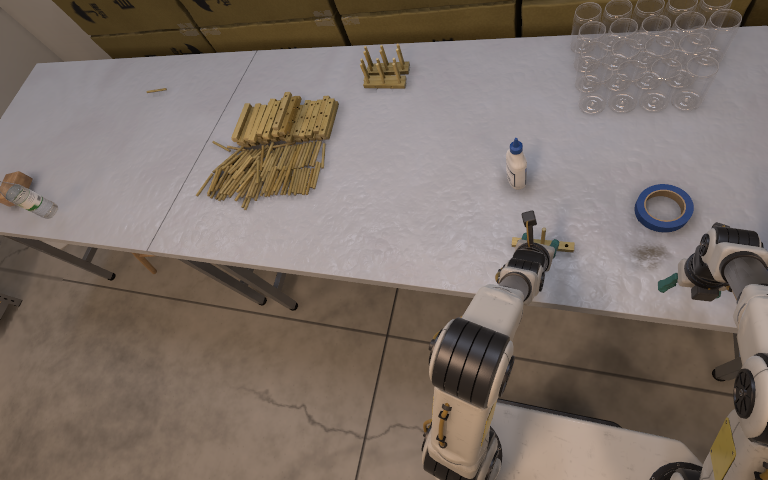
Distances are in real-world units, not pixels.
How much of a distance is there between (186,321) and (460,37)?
175.0 centimetres

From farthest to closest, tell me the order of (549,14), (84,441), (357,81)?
(84,441) → (357,81) → (549,14)

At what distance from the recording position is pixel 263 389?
1.903 metres

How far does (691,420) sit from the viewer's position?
1.460 metres

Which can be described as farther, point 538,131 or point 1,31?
point 1,31

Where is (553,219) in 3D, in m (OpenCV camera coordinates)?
(0.414, -0.050, 1.086)

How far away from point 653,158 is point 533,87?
37.7 centimetres

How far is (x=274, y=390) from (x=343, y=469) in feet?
1.437

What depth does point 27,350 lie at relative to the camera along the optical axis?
234.8 centimetres

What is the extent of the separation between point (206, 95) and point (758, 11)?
1.710 meters

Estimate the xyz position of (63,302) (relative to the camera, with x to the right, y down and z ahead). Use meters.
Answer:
(-1.745, 0.340, 2.421)

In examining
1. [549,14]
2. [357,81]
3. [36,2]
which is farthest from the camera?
[36,2]

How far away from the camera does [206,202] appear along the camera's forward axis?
1.418 metres

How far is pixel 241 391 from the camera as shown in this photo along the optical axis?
1926mm

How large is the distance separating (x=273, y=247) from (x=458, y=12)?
91.2 centimetres

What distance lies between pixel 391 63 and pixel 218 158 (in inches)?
25.65

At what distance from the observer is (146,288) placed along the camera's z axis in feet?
7.568

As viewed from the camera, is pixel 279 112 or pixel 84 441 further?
pixel 84 441

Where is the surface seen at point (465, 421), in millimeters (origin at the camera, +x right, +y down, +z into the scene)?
(104, 231, 566)

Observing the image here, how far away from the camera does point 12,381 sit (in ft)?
7.506

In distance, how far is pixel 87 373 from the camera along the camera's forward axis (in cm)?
218.3

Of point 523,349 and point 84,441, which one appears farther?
point 84,441

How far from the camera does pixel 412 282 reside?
1.116 meters
